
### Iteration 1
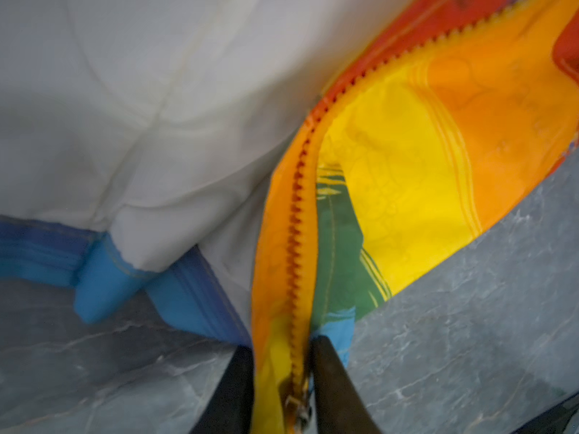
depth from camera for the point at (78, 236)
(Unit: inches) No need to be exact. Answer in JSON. {"answer_in": 3}
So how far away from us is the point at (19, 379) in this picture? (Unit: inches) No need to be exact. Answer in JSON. {"answer_in": 3}

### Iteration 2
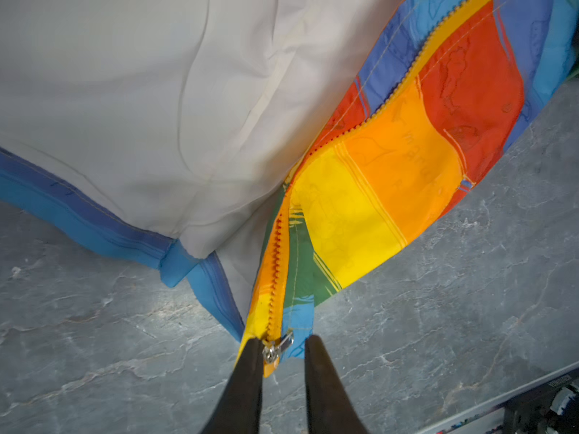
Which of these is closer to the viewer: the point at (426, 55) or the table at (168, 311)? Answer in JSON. {"answer": "table at (168, 311)"}
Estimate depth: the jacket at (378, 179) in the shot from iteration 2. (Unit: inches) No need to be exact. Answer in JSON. {"answer_in": 7}

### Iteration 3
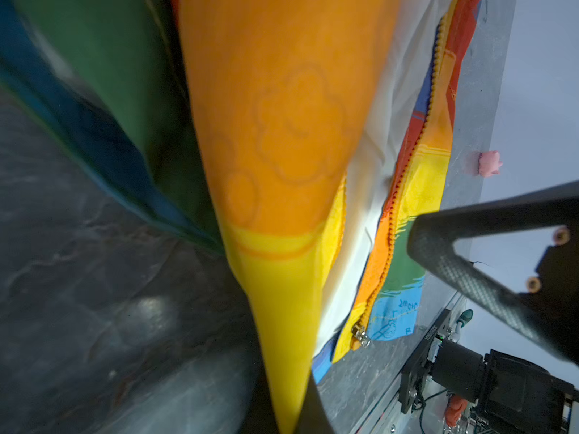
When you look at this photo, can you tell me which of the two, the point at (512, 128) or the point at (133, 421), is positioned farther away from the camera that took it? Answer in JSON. {"answer": "point at (512, 128)"}
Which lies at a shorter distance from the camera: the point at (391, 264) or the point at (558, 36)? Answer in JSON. {"answer": "point at (391, 264)"}
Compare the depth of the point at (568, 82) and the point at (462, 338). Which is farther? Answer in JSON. {"answer": "point at (462, 338)"}
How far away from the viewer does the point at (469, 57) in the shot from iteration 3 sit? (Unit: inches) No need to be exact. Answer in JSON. {"answer_in": 12}

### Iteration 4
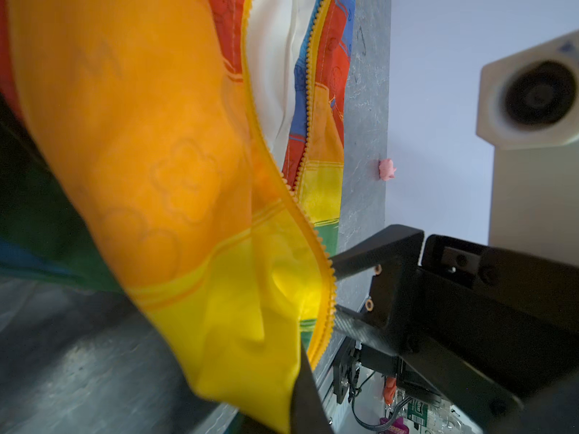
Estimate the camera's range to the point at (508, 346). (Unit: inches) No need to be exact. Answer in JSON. {"answer_in": 4}
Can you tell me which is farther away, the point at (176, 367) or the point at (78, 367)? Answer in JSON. {"answer": "point at (176, 367)"}

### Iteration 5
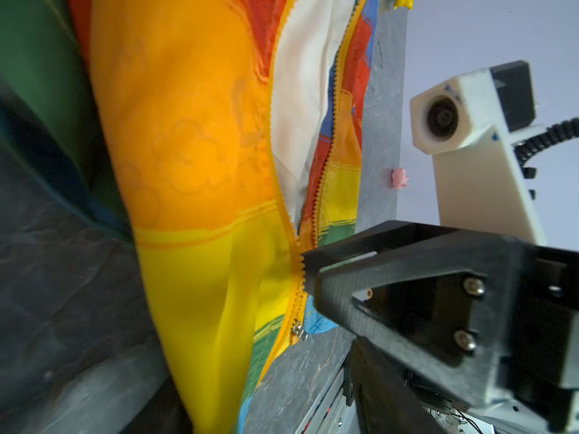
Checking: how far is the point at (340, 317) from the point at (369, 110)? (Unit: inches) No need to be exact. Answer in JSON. {"answer_in": 13}

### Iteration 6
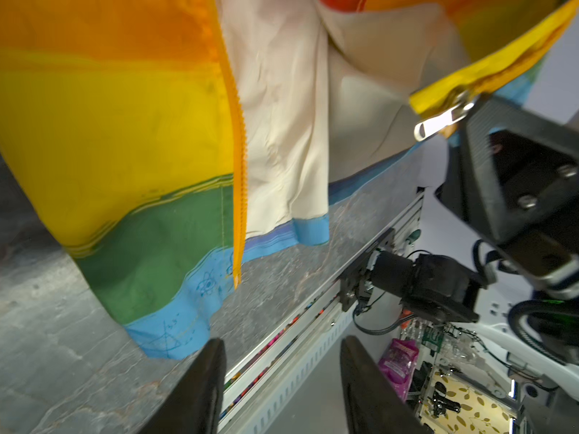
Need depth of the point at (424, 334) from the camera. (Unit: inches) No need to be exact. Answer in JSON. {"answer_in": 33}
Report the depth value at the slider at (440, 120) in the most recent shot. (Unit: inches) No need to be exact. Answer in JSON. {"answer_in": 5}
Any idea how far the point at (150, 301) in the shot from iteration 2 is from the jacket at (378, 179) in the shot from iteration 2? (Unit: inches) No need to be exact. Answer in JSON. {"answer_in": 7}
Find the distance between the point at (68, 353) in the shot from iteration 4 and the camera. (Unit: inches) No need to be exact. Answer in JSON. {"answer_in": 3}
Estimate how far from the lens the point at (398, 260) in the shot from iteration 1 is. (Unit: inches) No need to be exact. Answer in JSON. {"answer_in": 4}
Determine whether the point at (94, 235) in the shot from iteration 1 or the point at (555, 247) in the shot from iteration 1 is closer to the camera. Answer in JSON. {"answer": "point at (94, 235) in the shot from iteration 1"}
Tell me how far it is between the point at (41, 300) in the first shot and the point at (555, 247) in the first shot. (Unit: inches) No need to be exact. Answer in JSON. {"answer_in": 13}
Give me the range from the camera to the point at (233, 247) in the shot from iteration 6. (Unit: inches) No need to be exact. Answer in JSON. {"answer_in": 7}
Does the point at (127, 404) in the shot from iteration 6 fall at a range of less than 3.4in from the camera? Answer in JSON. {"answer": false}
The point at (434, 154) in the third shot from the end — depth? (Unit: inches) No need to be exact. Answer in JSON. {"answer_in": 23}
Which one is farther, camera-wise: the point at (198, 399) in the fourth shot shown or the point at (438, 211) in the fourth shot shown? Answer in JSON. {"answer": "point at (438, 211) in the fourth shot shown"}
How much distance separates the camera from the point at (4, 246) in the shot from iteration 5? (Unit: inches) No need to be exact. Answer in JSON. {"answer_in": 3}
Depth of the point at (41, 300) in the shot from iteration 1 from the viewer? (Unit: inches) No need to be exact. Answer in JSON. {"answer_in": 3}
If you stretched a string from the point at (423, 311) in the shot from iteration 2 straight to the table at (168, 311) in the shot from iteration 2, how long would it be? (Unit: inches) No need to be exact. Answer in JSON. {"answer_in": 8}
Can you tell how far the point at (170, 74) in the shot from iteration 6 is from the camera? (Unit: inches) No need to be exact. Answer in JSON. {"answer_in": 4}
